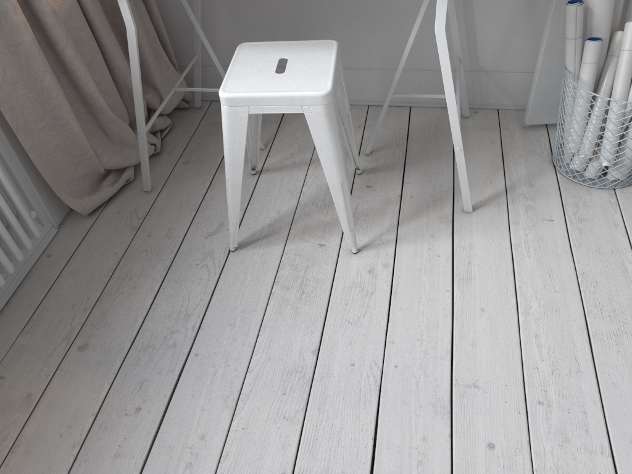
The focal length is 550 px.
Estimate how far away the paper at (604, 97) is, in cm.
174.5
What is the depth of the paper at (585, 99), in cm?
174.2
